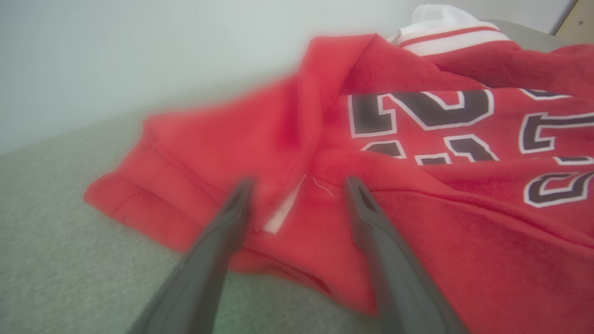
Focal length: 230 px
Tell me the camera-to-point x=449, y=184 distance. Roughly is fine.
Roughly 117 mm
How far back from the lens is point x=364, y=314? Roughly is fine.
Roughly 83 mm
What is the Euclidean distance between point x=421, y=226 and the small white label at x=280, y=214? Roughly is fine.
Roughly 66 mm
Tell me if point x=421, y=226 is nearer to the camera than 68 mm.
No
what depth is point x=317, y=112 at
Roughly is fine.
Roughly 141 mm
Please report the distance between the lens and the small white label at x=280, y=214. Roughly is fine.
Roughly 112 mm
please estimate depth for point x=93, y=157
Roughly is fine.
Roughly 140 mm
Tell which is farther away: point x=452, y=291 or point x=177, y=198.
Point x=177, y=198
